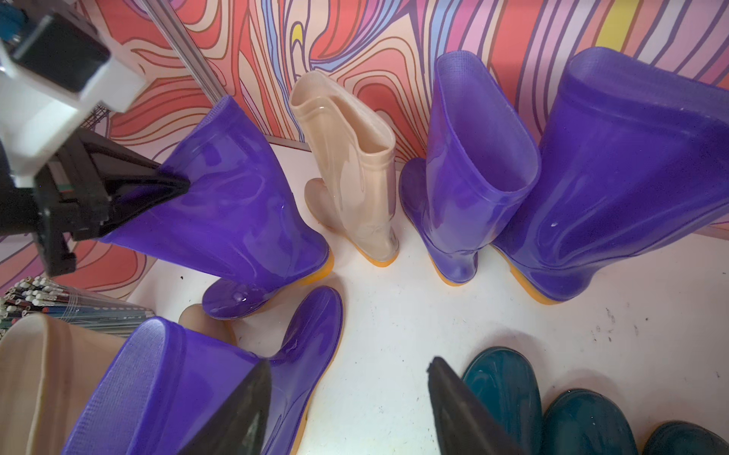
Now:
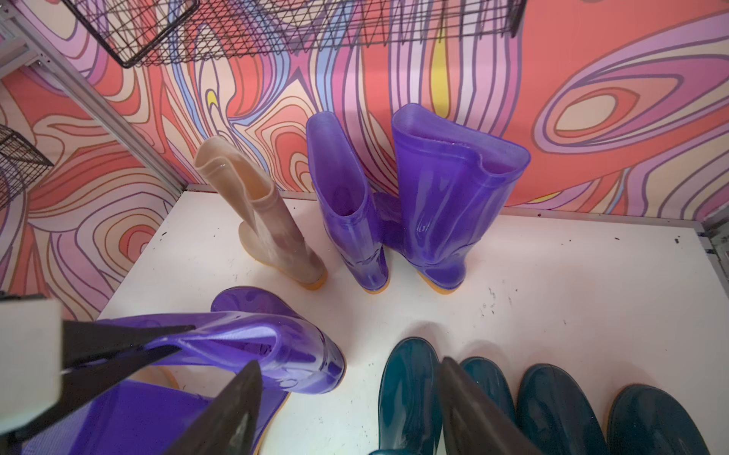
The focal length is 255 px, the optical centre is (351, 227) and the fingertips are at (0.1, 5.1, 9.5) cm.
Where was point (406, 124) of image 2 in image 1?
[589, 76]
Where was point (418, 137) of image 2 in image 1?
[618, 95]
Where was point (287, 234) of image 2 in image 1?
[383, 202]
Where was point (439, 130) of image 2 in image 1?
[654, 87]
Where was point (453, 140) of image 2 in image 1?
[682, 104]
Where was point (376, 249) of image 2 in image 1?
[492, 238]
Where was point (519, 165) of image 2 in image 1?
out of view
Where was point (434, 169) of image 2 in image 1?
[623, 146]
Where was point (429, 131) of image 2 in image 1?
[634, 87]
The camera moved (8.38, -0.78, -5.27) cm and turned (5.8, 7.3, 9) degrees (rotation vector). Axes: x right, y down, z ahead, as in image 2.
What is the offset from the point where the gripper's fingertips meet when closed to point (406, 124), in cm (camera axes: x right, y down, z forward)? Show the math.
In image 1: (589, 76)
Lens distortion: small
Corrected for the turn = (589, 76) rotated by (-5.8, -7.3, -9) degrees = (504, 93)
Parallax in x = 504 − 406 = 98 px
Pixels from centre = 504 − 351 = 153 px
Depth = (focal length × move right − pixels from centre × move ahead) / parallax = (255 × 8.38 − 153 × (-5.27)) / 98 = (2136.9 − (-806.31)) / 98 = 2943.21 / 98 = 30.0 cm
Right of the camera ≈ 6.4 cm
Down from the camera ≈ -11.3 cm
From the fingertips = (right, down, depth) − fingertips = (6.4, -11.3, 30.0) − (0.1, 5.1, 9.5) = (6.3, -16.4, 20.5) cm
Between the fingers? no
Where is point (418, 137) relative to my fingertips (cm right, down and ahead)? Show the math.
In image 1: (618, 95)
Lens distortion: small
Corrected for the turn = (618, 95) rotated by (-5.8, -7.3, -9) degrees = (530, 107)
Parallax in x = 530 − 418 = 112 px
Pixels from centre = 530 − 351 = 179 px
Depth = (focal length × move right − pixels from centre × move ahead) / parallax = (255 × 8.38 − 179 × (-5.27)) / 112 = (2136.9 − (-943.33)) / 112 = 3080.23 / 112 = 27.5 cm
Right of the camera ≈ 7.2 cm
Down from the camera ≈ -9.0 cm
From the fingertips = (right, down, depth) − fingertips = (7.2, -9.0, 27.5) − (0.1, 5.1, 9.5) = (7.1, -14.1, 18.0) cm
Between the fingers? no
